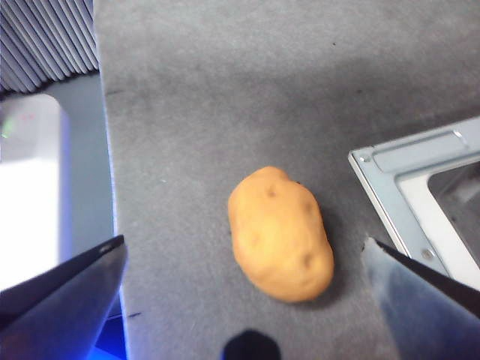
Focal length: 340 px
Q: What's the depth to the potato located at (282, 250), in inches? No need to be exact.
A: Roughly 8 inches from the viewpoint.
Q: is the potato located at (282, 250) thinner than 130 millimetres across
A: Yes
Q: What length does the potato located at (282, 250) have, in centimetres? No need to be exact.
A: Approximately 9 centimetres.
